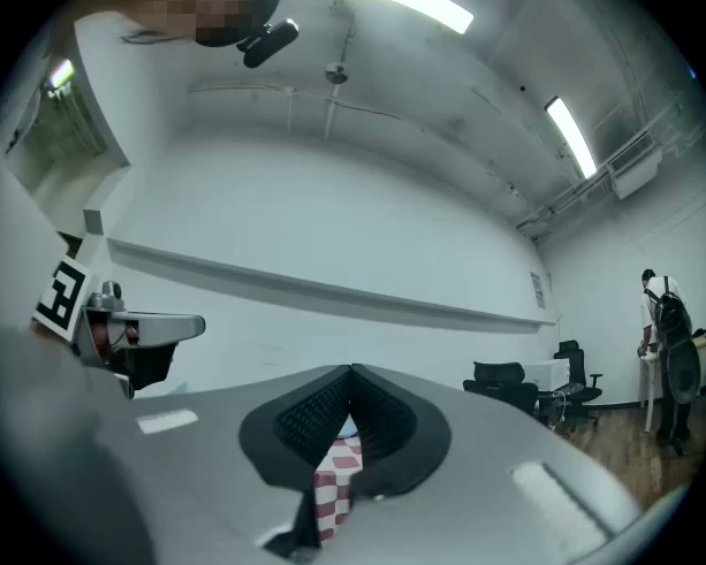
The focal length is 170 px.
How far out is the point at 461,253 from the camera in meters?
1.45

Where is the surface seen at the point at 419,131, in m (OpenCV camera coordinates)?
(0.679, -1.521, 1.349)

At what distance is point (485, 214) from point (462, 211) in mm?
533

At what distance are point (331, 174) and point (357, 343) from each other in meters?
1.39

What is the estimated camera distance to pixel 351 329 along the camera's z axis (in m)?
1.13

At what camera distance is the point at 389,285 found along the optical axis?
44.35 inches

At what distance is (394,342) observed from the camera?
1.18 metres

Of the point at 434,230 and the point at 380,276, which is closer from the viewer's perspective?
the point at 380,276

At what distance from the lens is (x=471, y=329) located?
1408mm

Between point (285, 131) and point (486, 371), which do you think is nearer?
point (486, 371)

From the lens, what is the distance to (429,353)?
3.989 ft

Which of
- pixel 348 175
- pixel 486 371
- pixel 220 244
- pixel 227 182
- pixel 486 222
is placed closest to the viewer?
pixel 486 371

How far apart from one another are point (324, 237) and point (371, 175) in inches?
34.89

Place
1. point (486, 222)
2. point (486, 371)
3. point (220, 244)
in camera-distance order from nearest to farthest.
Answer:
point (486, 371), point (220, 244), point (486, 222)

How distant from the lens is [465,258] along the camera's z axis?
1.45m

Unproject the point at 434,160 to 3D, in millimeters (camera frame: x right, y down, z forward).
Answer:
(928, -1376, 1608)

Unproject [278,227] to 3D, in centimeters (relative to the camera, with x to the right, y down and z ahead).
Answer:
(-49.5, -36.5, 106.1)

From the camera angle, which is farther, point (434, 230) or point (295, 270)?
point (434, 230)

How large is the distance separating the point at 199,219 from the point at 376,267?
4.215 ft

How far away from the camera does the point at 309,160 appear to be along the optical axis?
1.35m

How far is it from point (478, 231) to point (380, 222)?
1281 millimetres

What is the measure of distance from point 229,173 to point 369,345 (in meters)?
1.74

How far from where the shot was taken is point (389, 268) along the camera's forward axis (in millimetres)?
1174
